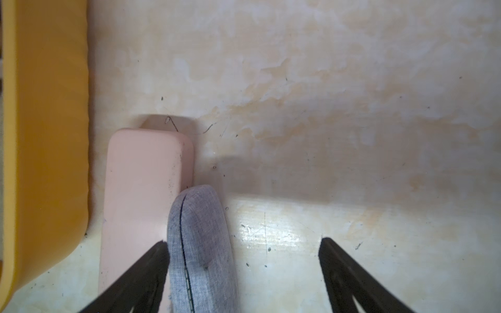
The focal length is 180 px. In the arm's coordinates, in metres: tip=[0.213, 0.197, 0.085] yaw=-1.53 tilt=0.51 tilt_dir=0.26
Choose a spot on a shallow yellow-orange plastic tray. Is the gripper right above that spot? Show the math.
Shallow yellow-orange plastic tray: pixel (46, 73)
Where the gripper would land: (256, 211)
Gap right in the image: about -0.161 m
Gap up in the image: about 0.109 m
Image right, in the arm's axes = (cos(yaw), sin(yaw)) = (cos(-1.53), sin(-1.53)) = (0.041, -0.999)
Image up, in the arm's axes = (-sin(yaw), cos(yaw)) = (0.999, 0.041)
Move = gap right * image right + gap up * image up = -0.161 * (0.041, -0.999) + 0.109 * (0.999, 0.041) = (0.102, 0.165) m
Goal = tip + move = (0.213, 0.197) + (0.102, 0.165) = (0.315, 0.362) m
Length of the move = sqrt(0.102^2 + 0.165^2) = 0.194 m
Lined up (within 0.02 m)? 0.194 >= 0.02, so no
